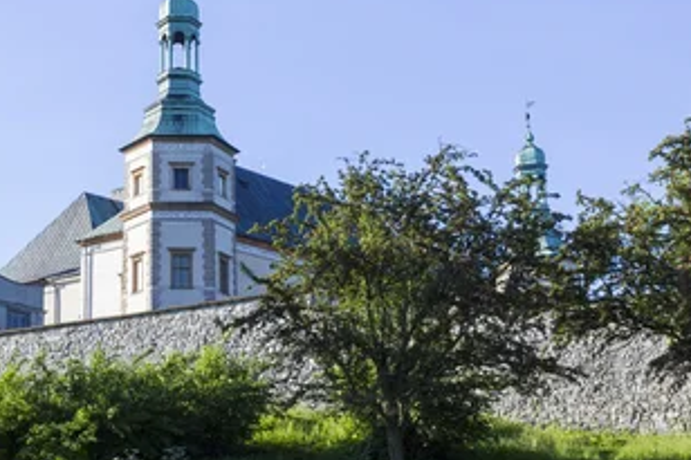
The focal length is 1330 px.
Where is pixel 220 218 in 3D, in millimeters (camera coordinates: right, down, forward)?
(-5006, -451, 53384)

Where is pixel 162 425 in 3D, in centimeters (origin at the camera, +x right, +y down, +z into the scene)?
(-299, 319, 2178)

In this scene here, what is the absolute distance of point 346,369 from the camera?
19.7 metres

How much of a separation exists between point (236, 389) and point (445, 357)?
4.84 meters

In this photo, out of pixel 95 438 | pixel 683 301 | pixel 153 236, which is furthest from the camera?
pixel 153 236

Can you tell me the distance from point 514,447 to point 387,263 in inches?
170

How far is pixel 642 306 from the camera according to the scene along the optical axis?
18.2 metres

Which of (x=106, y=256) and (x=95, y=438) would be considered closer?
(x=95, y=438)

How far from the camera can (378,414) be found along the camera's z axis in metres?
19.7

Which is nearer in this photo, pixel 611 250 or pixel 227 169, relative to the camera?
pixel 611 250

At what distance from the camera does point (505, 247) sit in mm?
18943

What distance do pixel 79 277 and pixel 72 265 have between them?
1077mm

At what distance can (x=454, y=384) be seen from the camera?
1914 centimetres

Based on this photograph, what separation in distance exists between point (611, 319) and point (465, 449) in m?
3.54

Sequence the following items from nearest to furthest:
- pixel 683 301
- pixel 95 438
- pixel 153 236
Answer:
pixel 683 301, pixel 95 438, pixel 153 236

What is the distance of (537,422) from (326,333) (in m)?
6.48

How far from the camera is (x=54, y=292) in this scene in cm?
6210

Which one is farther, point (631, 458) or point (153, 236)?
point (153, 236)

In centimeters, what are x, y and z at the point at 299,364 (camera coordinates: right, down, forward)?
(-79, 232, 2296)

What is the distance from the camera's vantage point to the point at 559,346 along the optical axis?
1965 cm

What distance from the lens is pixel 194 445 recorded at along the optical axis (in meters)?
22.2

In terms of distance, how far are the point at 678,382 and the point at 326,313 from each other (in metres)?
5.07

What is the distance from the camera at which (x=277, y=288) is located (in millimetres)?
19314
